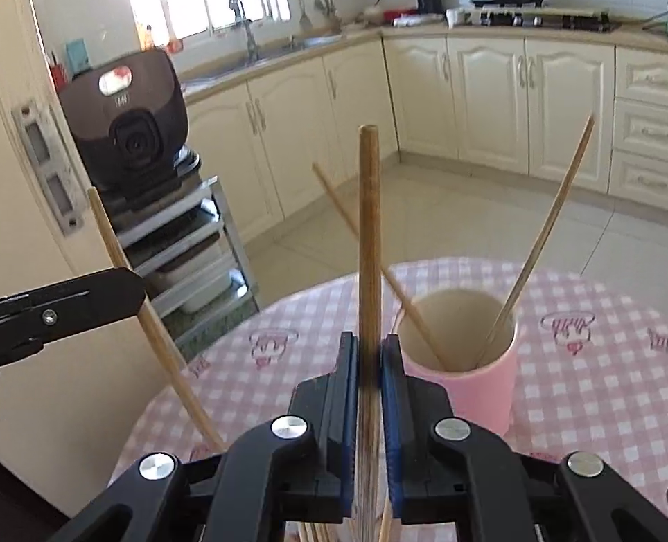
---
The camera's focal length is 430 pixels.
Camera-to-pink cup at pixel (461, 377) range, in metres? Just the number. 0.22
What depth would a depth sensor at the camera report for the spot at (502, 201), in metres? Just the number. 1.79
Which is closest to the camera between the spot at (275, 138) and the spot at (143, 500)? spot at (143, 500)
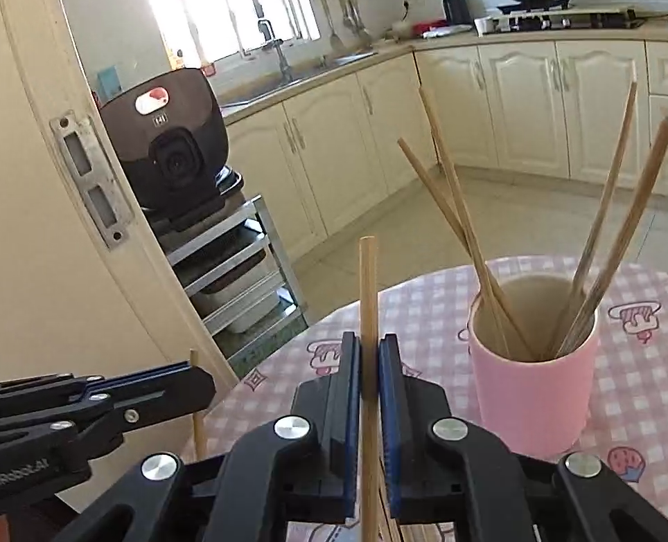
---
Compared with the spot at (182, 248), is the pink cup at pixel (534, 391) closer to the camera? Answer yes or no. yes
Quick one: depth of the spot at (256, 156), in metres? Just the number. 1.57
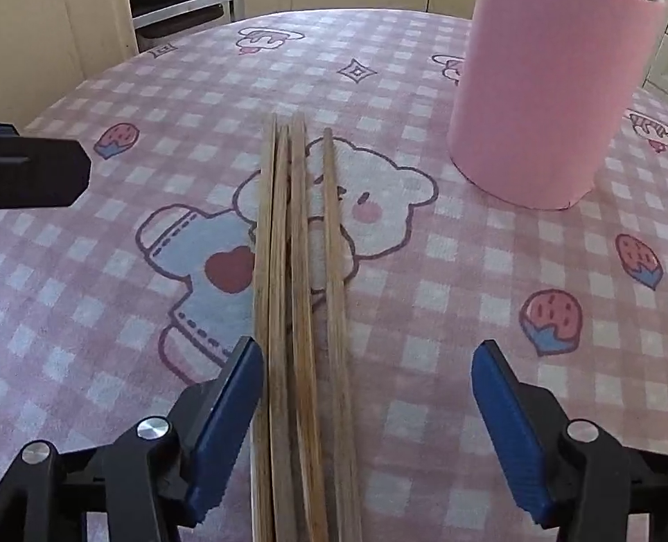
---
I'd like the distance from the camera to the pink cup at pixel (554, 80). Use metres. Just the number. 0.13
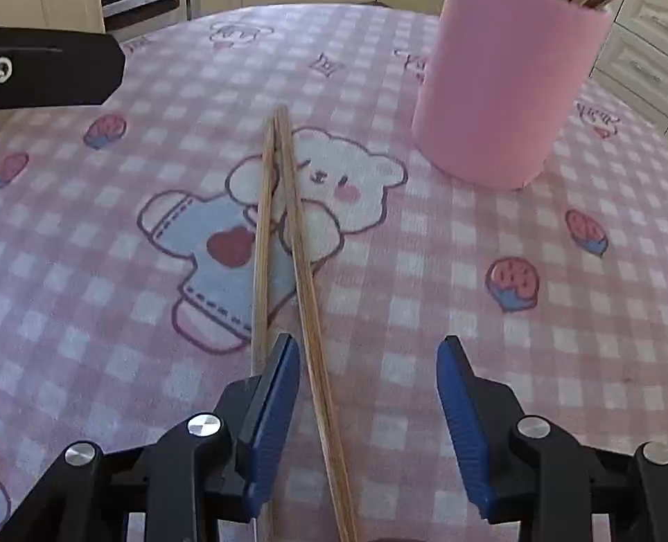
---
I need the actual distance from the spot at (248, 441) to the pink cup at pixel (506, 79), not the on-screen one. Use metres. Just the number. 0.17
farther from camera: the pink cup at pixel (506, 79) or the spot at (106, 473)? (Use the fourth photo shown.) pink cup at pixel (506, 79)
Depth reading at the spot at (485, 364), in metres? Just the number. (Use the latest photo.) 0.15
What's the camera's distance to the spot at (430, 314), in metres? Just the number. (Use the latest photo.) 0.16
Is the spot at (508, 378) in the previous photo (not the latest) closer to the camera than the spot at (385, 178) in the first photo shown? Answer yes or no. yes
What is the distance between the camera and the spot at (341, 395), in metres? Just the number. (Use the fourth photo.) 0.14
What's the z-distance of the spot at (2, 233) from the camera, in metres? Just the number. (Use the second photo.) 0.30
